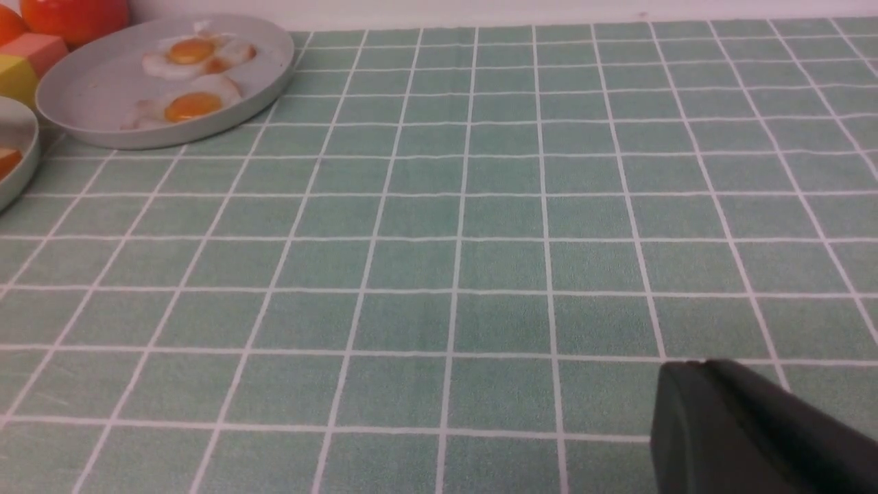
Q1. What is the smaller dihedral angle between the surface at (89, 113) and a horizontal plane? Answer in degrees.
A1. 7°

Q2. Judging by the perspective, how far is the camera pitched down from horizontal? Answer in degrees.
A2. 43°

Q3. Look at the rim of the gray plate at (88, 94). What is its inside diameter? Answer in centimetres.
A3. 18 cm

